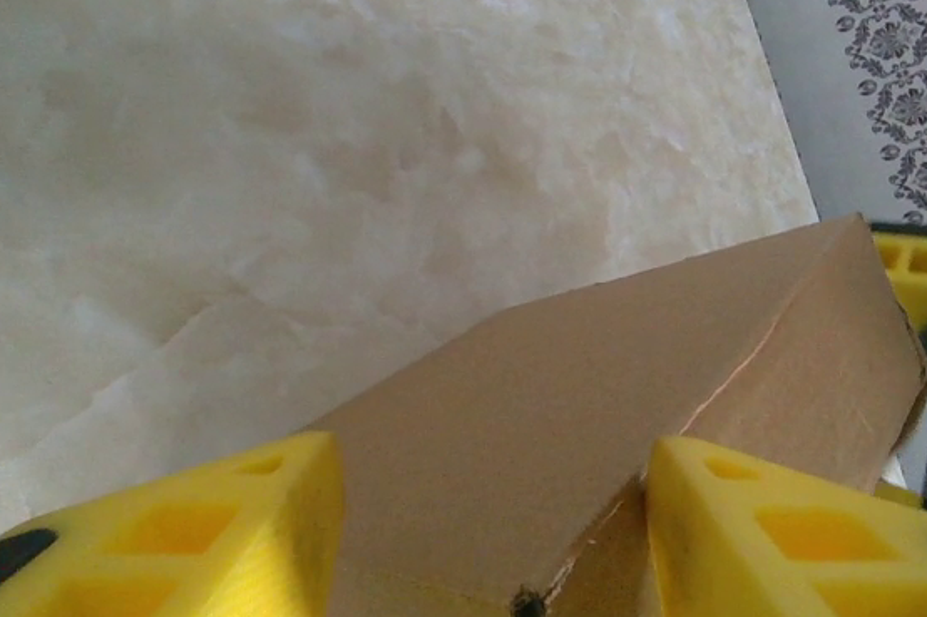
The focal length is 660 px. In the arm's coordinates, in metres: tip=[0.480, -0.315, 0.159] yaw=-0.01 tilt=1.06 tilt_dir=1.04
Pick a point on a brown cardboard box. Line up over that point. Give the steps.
Brown cardboard box: at (494, 457)
Spot straight below the gripper: (178, 482)
Offset right in the picture ~ 0.018 m
Offset up in the picture ~ 0.003 m
Picture right, in the arm's axes = (cos(yaw), sin(yaw)) = (cos(-0.01), sin(-0.01)) = (1.000, -0.010)
Picture up, in the arm's axes = (-sin(yaw), cos(yaw)) = (0.010, 1.000)
Move = offset right * picture right + offset up * picture up = 0.018 * (1.000, -0.010) + 0.003 * (0.010, 1.000) = (0.018, 0.003) m
Goal = tip + move = (0.480, -0.315) + (0.018, 0.003) = (0.498, -0.312) m
Distance to move = sqrt(0.018**2 + 0.003**2) = 0.018 m
Lined up to begin with (within 0.02 m)? 0.018 < 0.02, so yes
